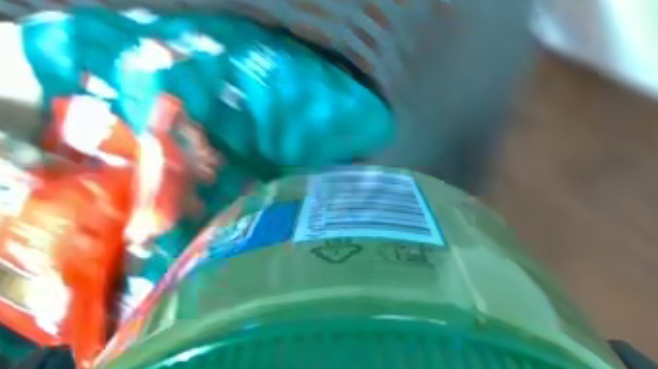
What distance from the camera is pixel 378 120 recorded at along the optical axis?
31.7cm

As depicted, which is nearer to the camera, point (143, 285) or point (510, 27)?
point (510, 27)

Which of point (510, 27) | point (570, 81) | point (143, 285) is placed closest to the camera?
point (510, 27)

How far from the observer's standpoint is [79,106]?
0.35 metres

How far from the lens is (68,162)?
331mm

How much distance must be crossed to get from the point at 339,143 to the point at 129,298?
0.410 feet

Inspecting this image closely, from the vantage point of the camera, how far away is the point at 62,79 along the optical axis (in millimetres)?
371

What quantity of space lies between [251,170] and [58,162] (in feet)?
0.33

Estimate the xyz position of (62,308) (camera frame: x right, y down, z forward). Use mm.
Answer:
(-119, 55, 282)

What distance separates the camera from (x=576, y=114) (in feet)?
1.64

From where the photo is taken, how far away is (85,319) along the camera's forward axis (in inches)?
11.10

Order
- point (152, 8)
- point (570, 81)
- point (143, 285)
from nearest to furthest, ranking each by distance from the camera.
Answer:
point (143, 285) < point (152, 8) < point (570, 81)

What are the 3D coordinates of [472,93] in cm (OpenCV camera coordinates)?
(4.8, -3.1, 20.8)

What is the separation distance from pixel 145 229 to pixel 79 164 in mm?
76

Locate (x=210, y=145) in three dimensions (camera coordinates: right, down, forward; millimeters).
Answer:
(-56, -19, 298)

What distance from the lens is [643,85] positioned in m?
0.51

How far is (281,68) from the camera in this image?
0.32 meters

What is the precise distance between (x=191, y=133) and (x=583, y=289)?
323 millimetres

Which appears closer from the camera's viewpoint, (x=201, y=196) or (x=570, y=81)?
(x=201, y=196)

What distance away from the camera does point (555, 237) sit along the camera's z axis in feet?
1.55

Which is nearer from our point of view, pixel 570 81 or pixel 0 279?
pixel 0 279

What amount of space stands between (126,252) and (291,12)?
0.467 feet

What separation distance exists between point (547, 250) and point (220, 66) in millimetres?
292
